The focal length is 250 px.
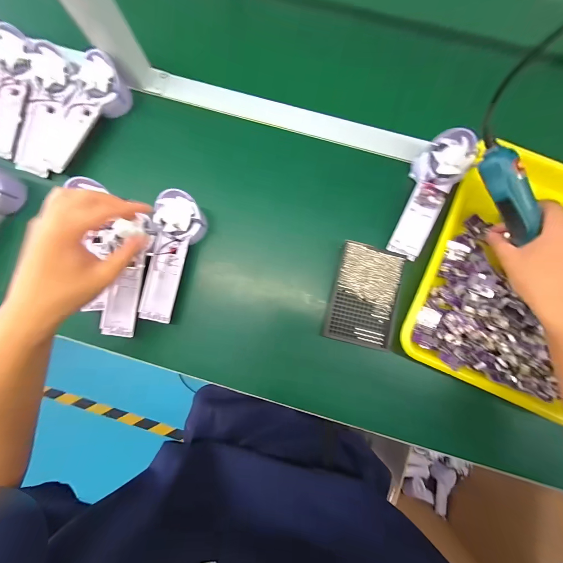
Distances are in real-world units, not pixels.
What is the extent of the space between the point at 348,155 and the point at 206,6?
2.555ft

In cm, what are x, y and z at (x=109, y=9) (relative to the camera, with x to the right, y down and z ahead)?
(-21.6, -34.2, 31.3)

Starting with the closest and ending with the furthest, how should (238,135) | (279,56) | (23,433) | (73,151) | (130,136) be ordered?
(23,433), (73,151), (130,136), (238,135), (279,56)

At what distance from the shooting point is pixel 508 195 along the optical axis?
0.929 ft

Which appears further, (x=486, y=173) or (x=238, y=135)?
(x=238, y=135)

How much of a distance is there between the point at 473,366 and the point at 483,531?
934mm

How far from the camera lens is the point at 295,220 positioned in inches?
21.58

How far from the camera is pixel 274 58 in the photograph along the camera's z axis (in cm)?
89.5

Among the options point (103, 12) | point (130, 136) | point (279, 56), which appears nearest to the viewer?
point (103, 12)

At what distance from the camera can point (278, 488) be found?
1.132 feet

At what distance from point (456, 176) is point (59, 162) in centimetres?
57.3

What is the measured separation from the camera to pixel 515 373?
329 millimetres

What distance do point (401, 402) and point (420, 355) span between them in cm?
11.9

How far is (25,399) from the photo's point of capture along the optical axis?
248 millimetres

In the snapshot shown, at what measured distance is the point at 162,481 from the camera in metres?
0.30

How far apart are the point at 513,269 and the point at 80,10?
2.014ft

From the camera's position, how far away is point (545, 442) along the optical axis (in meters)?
0.36

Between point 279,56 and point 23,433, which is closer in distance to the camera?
point 23,433

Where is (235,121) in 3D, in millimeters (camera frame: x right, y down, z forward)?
(-89, -309, 479)

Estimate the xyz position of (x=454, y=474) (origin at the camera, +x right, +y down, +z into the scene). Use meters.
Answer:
(0.631, 0.706, 0.906)

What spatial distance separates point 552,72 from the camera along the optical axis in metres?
0.51

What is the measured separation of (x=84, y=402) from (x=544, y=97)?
5.694 ft

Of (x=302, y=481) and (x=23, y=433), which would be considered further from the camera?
(x=302, y=481)
